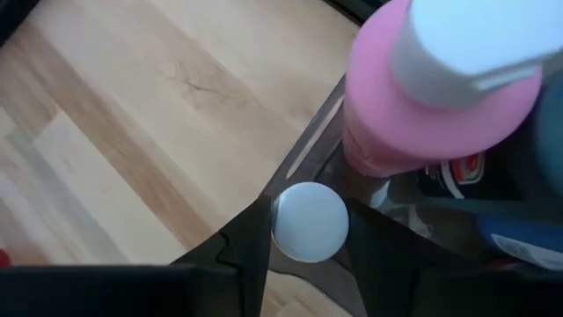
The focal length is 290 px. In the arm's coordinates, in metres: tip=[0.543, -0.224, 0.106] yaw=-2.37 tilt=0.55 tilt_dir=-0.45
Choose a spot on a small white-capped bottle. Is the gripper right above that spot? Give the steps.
Small white-capped bottle: pixel (309, 221)
Where the gripper would land: (310, 208)
Error right in the picture ≈ 0.001 m
Error up in the picture ≈ -0.005 m
Picture right, in the arm's axes = (cos(yaw), sin(yaw)) = (cos(-2.37), sin(-2.37)) = (-0.717, -0.697)
Picture up, in the arm's axes = (-sin(yaw), cos(yaw)) = (0.697, -0.717)
Move = error right × picture right + error up × picture up = 0.001 × (-0.717, -0.697) + (-0.005) × (0.697, -0.717) = (-0.004, 0.003) m
Goal = tip + move = (0.543, -0.224) + (-0.004, 0.003) = (0.539, -0.221) m
Distance to move = √((-0.004)² + 0.003²) = 0.005 m
Lined up (within 0.02 m)? 0.005 < 0.02, so yes
